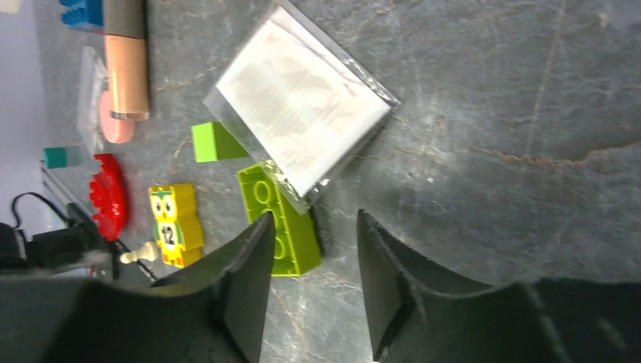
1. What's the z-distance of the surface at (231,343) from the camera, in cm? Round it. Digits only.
8
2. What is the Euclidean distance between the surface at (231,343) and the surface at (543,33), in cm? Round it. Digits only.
13
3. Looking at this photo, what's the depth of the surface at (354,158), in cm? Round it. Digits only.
17
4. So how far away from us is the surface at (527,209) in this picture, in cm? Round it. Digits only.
12
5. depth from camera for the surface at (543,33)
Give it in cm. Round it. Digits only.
11
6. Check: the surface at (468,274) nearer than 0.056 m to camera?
No.
